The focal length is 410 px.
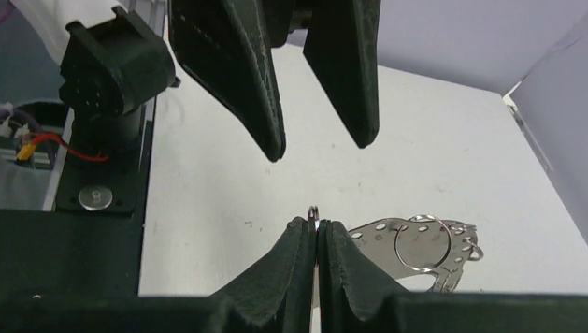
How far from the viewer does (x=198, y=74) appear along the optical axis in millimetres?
187

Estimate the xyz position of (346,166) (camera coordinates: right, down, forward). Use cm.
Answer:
(7.5, 0.1, 57.5)

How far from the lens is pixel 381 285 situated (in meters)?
0.085

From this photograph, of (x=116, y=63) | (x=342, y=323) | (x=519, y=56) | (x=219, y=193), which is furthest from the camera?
(x=519, y=56)

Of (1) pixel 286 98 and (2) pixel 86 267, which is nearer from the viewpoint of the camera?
(2) pixel 86 267

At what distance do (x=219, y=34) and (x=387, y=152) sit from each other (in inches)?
19.54

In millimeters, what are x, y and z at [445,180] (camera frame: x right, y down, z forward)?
(241, 23, 629)

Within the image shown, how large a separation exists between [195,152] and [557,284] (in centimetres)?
55.4

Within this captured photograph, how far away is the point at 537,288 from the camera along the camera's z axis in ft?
1.816

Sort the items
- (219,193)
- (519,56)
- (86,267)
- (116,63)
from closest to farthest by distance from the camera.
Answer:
(116,63), (86,267), (219,193), (519,56)

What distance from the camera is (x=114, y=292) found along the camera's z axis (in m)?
0.370

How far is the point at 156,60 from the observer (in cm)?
38.1

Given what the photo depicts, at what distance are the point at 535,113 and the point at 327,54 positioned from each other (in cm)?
82.0

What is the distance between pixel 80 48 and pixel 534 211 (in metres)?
0.688

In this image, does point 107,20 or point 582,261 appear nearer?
point 107,20

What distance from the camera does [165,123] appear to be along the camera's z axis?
1.687 ft

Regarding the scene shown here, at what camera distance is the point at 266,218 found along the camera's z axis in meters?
0.476

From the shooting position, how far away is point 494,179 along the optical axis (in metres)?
0.677

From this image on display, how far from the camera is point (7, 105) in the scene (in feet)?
1.466

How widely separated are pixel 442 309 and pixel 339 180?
52.2cm

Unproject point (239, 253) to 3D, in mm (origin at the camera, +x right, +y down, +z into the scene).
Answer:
(-57, 94, 437)

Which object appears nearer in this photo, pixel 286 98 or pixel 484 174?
pixel 286 98

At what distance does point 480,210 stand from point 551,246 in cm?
13.6
